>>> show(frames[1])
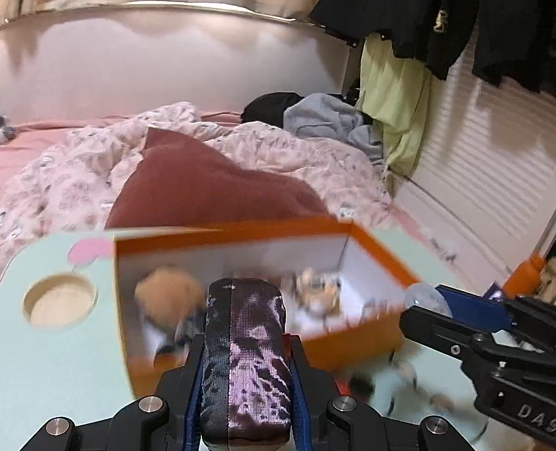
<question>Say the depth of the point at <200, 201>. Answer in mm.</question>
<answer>Roughly 389 mm</answer>
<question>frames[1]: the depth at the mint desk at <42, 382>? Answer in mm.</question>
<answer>Roughly 154 mm</answer>
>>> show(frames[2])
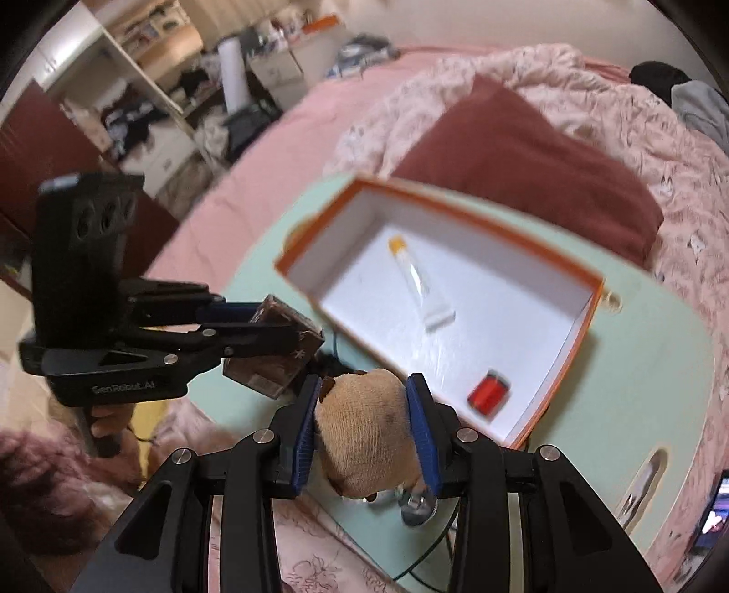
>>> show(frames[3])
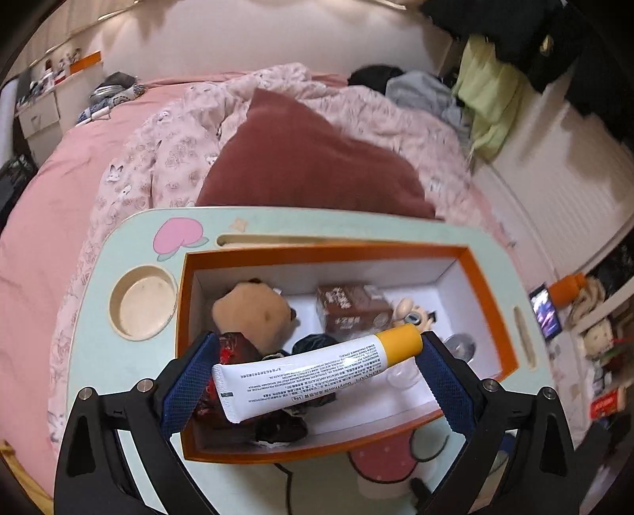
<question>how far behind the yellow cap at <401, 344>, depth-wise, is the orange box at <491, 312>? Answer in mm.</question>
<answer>Roughly 75 mm</answer>
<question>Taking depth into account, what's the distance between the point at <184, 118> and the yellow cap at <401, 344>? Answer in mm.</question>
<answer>Roughly 642 mm</answer>
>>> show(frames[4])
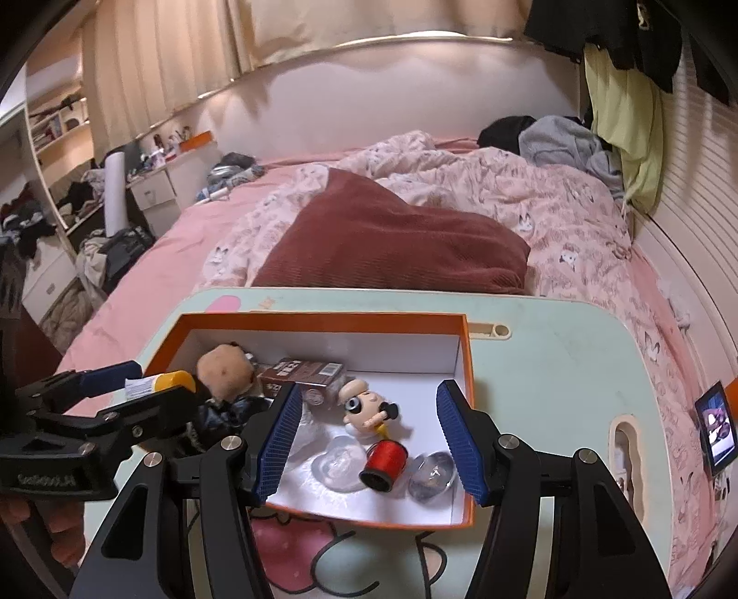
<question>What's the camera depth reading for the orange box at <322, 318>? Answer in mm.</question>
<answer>Roughly 197 mm</answer>
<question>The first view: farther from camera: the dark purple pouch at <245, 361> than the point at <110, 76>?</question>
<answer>No</answer>
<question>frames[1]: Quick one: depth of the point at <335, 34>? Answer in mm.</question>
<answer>Roughly 1128 mm</answer>
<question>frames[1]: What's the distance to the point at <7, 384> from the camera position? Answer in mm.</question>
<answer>Roughly 139 mm</answer>
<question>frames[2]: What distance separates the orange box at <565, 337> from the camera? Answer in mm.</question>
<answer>Roughly 185 mm</answer>
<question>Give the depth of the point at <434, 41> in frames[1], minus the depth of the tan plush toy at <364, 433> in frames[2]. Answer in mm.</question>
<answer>559 mm</answer>
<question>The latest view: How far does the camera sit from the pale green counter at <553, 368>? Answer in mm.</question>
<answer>Roughly 203 mm</answer>
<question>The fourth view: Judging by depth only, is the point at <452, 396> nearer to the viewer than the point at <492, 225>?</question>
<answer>Yes</answer>
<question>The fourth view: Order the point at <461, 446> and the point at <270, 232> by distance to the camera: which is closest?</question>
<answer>The point at <461, 446></answer>
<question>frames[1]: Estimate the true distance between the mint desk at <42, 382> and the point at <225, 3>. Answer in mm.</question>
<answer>Roughly 1352 mm</answer>
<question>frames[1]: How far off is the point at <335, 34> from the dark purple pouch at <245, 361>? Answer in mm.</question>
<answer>Roughly 1375 mm</answer>
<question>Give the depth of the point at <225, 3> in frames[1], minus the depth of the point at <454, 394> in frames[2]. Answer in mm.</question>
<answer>837 mm</answer>
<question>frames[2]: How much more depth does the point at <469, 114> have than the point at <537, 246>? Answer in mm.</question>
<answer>Roughly 72 mm</answer>
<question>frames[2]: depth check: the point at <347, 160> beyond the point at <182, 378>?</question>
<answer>Yes</answer>
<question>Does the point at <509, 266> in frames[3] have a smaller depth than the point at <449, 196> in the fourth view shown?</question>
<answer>Yes</answer>
